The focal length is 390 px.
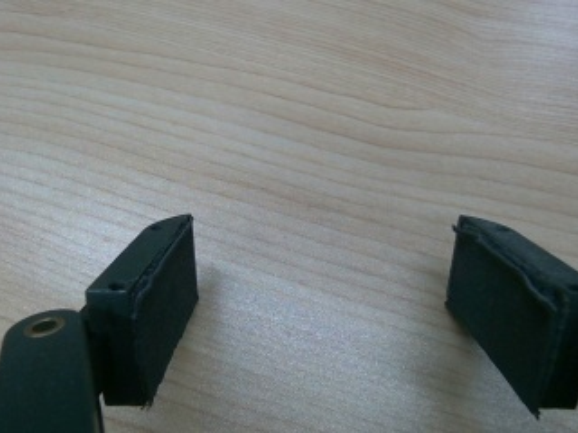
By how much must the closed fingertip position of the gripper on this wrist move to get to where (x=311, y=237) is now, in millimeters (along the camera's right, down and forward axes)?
(-2, 0, 2)

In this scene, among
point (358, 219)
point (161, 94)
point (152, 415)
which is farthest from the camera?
point (161, 94)

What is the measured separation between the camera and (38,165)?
0.13 meters

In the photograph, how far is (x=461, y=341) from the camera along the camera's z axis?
0.10m

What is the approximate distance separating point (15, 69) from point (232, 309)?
12.9cm

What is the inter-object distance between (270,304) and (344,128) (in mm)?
66

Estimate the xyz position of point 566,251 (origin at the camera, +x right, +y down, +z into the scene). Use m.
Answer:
(0.080, 0.010, 0.112)

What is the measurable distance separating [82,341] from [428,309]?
0.08 meters

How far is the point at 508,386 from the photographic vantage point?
9.5 cm

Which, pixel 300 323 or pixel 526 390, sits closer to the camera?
pixel 526 390

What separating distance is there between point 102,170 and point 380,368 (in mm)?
102

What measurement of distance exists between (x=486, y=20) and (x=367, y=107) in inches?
2.91

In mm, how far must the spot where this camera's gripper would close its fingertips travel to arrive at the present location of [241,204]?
26

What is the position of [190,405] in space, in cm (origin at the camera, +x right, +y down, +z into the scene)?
(-2.3, 4.5, 9.3)

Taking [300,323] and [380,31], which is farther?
[380,31]

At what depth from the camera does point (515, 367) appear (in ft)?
0.23

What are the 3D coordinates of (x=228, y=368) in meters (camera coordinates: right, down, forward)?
(-0.015, 0.038, 0.097)

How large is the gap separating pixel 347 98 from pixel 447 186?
4.7 centimetres

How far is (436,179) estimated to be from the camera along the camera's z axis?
4.89 inches

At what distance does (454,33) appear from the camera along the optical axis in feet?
0.52

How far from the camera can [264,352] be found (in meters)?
0.10

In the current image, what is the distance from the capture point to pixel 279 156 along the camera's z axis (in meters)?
0.13

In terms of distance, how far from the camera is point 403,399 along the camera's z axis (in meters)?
0.09

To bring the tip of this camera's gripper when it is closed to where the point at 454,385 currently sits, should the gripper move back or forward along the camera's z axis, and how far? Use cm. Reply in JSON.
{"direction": "back", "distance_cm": 1.7}

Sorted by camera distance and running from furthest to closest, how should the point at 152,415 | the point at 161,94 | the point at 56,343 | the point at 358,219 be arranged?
1. the point at 161,94
2. the point at 358,219
3. the point at 152,415
4. the point at 56,343

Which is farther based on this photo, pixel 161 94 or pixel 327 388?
pixel 161 94

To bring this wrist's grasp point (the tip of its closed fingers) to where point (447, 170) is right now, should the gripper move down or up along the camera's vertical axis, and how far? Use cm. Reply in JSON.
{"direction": "up", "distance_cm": 2.1}
